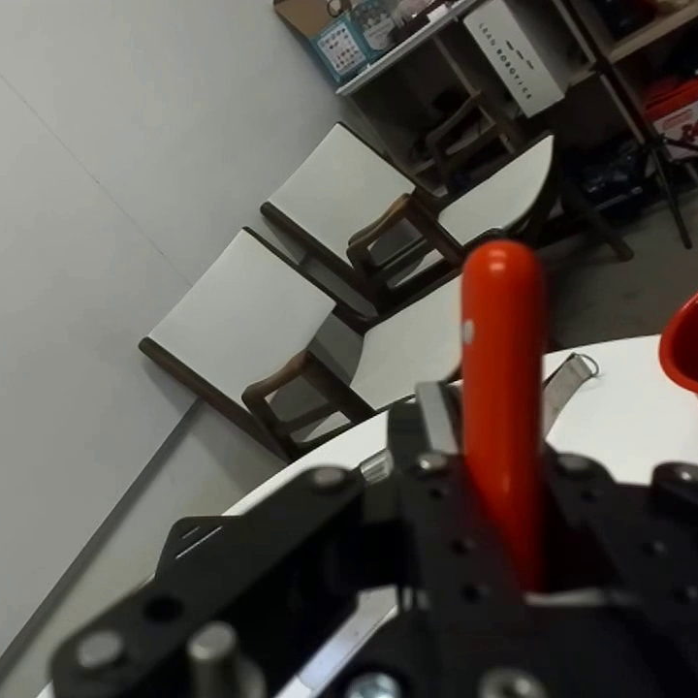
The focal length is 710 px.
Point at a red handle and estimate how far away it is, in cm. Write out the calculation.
Location: (504, 289)
Edges: (463, 414), (539, 415)
Apparent size = sqrt((539 - 463)^2 + (415 - 414)^2) = 76 px
Real size: about 1.2 cm
Distance = focal length * real size / apparent size = 710 * 1.2 / 76 = 11.2 cm
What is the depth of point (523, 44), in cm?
203.6
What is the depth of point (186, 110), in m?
1.991
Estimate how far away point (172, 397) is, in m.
1.702
